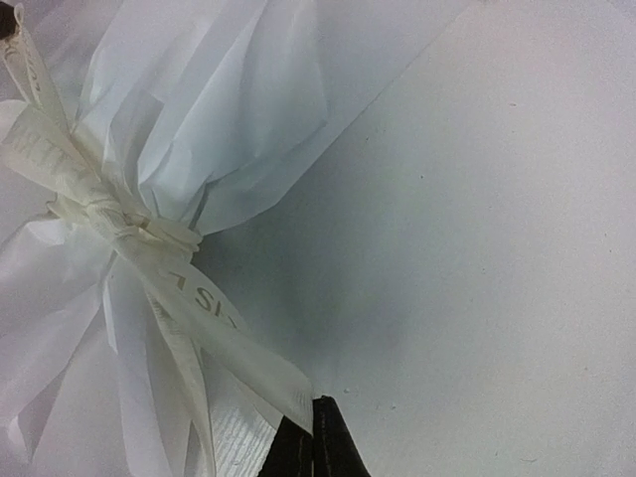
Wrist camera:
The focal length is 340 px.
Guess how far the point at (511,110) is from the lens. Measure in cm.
20.4

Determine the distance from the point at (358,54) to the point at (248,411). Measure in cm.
22.6

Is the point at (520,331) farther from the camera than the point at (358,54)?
no

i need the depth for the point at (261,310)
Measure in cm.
17.0

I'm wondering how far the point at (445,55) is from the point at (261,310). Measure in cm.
21.1

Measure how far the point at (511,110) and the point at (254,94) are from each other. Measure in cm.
17.8

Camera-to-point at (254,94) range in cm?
19.9

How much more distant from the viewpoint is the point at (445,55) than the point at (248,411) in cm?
4.9

